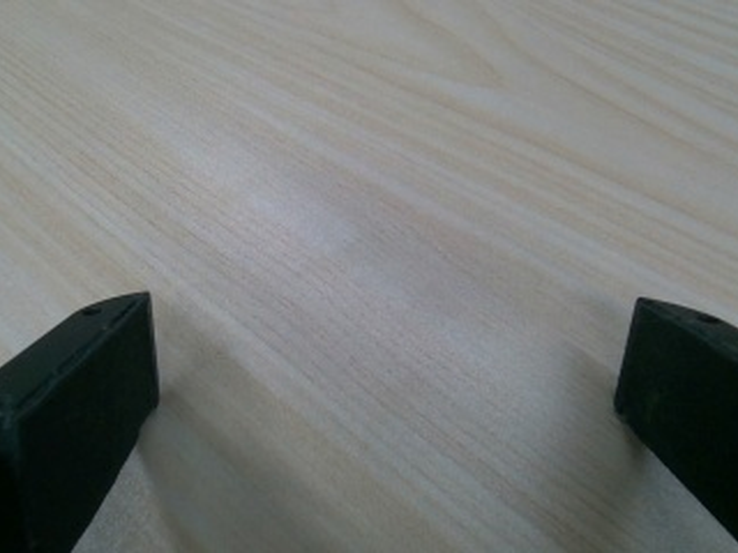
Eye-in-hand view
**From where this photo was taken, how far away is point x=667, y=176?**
~13.0cm

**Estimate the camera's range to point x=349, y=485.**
~9.2cm

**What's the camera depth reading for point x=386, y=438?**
~9.6cm

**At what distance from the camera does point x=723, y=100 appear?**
~14.4cm

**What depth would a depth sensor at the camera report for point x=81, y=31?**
~14.4cm

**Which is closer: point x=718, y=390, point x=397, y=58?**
point x=718, y=390

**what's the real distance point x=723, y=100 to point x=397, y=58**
~9.0cm

